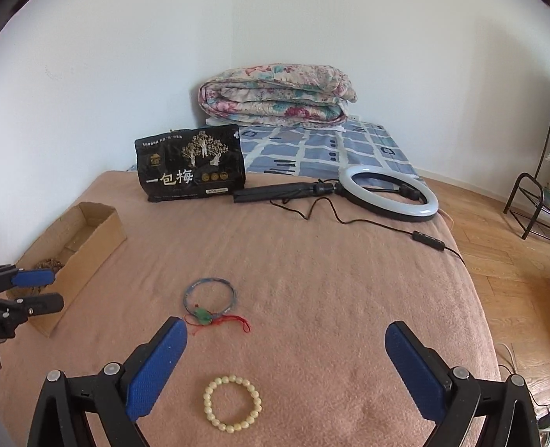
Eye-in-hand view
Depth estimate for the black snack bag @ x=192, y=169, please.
47.9 centimeters.

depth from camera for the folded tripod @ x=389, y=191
53.7 centimeters.

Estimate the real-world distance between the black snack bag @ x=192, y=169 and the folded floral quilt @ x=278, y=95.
74.6 centimeters.

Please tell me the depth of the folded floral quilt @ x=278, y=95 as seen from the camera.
101.4 centimeters.

